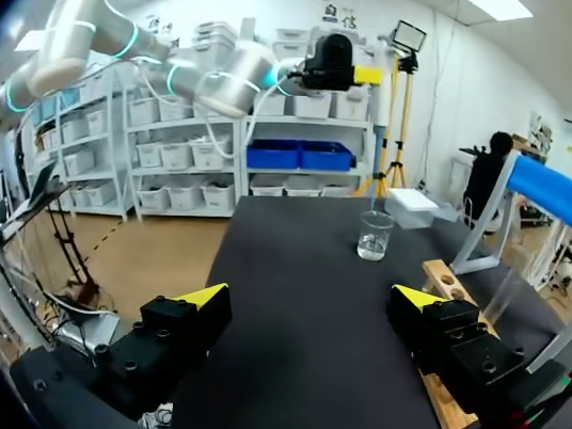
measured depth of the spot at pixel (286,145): 214.5cm.
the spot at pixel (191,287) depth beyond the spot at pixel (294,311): 102.2cm.
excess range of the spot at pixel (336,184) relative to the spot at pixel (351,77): 199.7cm.
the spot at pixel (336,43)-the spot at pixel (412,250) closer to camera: The spot at pixel (336,43).
